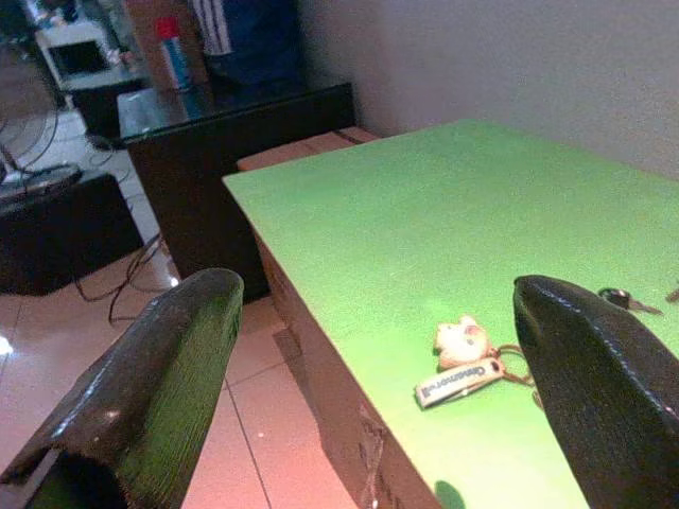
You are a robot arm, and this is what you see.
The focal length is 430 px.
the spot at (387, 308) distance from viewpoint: 35 centimetres
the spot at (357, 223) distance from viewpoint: 47 centimetres
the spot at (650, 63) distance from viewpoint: 47 centimetres
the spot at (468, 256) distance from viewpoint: 41 centimetres
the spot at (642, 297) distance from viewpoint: 34 centimetres
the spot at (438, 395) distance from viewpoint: 27 centimetres
